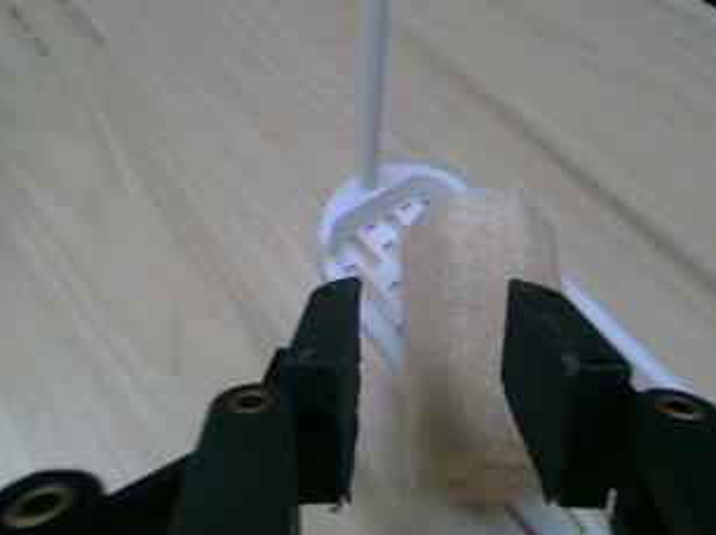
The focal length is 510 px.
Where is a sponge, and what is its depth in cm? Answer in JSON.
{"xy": [477, 242], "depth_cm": 15.4}
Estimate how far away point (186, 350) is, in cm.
17.6
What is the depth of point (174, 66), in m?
0.253
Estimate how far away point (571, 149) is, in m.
0.238
